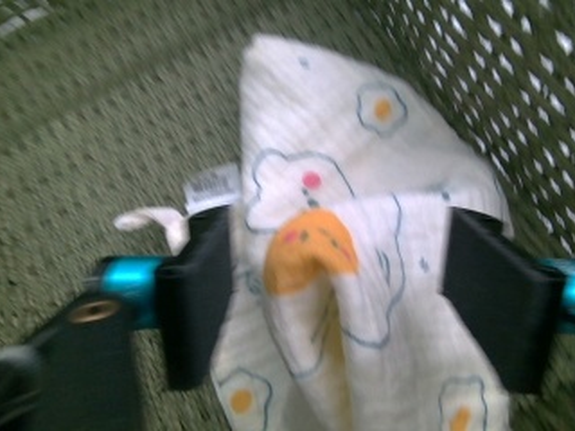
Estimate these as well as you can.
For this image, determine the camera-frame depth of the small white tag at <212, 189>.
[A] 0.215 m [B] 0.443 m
[A] 0.215 m
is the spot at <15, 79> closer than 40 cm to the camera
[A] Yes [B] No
[A] Yes
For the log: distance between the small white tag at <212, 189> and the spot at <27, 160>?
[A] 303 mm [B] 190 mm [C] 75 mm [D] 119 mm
[D] 119 mm
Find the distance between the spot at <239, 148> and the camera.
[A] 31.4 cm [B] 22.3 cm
[B] 22.3 cm
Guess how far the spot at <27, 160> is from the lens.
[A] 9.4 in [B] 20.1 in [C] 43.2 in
[A] 9.4 in
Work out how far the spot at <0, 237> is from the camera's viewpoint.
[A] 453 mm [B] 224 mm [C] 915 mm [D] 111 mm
[B] 224 mm
